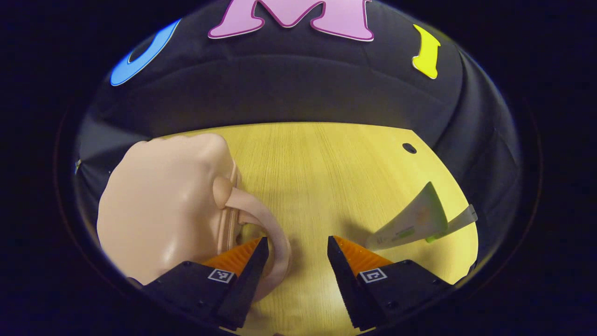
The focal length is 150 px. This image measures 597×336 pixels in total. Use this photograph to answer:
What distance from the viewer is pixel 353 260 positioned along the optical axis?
0.086 meters

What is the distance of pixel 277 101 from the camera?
36.3cm

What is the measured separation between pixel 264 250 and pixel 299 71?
0.388 metres

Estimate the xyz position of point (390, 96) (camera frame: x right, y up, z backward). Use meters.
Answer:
(0.280, 0.255, -0.335)

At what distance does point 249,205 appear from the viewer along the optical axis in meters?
0.134

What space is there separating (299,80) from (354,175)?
0.290 metres

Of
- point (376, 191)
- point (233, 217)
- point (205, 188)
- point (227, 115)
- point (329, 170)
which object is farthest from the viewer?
point (227, 115)

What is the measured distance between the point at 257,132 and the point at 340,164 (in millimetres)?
259

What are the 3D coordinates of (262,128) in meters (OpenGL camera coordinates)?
(-0.108, 0.150, -0.434)

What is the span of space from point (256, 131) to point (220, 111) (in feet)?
0.433

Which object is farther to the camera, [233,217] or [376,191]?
[376,191]

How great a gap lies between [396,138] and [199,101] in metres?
0.631

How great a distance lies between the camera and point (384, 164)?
337 mm

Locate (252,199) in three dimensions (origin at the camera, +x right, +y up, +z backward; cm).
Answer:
(-4.4, -3.1, -13.9)

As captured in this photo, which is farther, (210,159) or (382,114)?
(382,114)

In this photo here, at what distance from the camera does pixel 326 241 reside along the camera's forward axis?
21.0cm

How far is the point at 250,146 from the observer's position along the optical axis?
1.219 feet

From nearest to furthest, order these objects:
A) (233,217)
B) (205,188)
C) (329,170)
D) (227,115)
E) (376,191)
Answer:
(205,188) → (233,217) → (376,191) → (329,170) → (227,115)

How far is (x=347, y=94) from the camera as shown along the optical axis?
1.133 ft

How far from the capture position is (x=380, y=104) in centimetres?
36.7

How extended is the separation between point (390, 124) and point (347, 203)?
41.1 cm

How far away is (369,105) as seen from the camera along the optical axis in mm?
376
